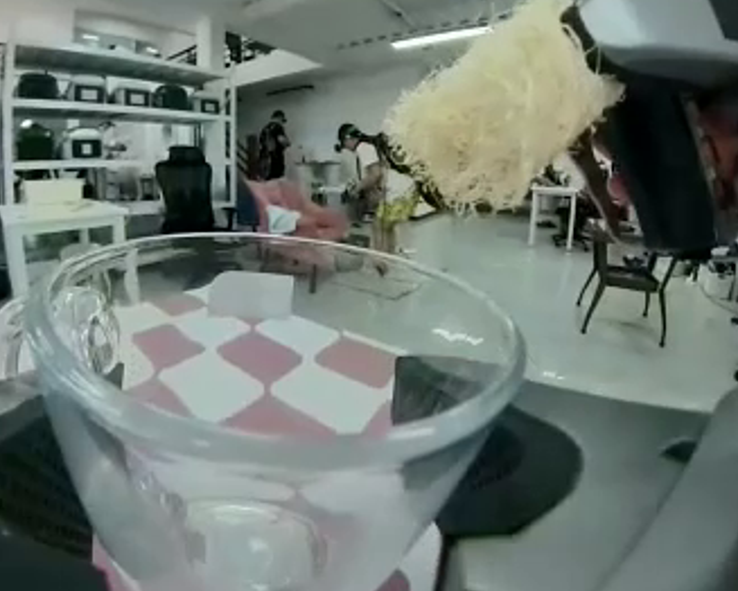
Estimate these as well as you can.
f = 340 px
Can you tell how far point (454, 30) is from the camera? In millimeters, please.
It's about 3236 millimeters away.

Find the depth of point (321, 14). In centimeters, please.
Roughly 315.5 centimeters from the viewpoint.

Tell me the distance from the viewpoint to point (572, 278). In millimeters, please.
3677 millimeters.

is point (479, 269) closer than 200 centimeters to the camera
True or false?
false

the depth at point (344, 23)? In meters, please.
It's roughly 3.480 meters from the lens.

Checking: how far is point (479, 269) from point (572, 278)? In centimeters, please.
Estimated: 100.5 centimeters.

